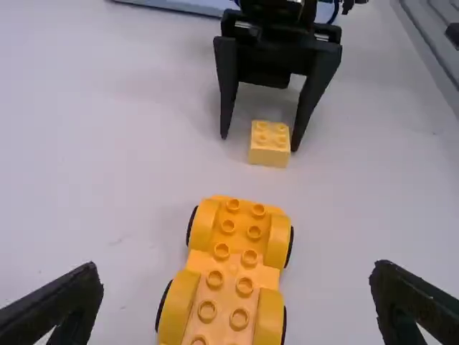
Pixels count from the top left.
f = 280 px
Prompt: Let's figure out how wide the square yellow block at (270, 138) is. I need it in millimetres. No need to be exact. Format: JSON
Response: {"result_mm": 31}

